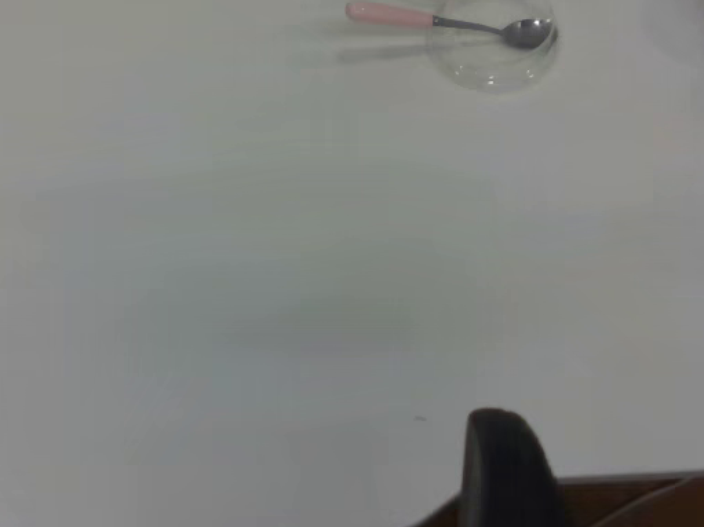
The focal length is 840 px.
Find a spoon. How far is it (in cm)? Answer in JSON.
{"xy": [525, 33], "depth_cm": 58.7}
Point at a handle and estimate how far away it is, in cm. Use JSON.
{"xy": [372, 13], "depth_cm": 58.4}
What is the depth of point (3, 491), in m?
0.463
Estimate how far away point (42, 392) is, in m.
0.487
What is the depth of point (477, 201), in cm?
53.5
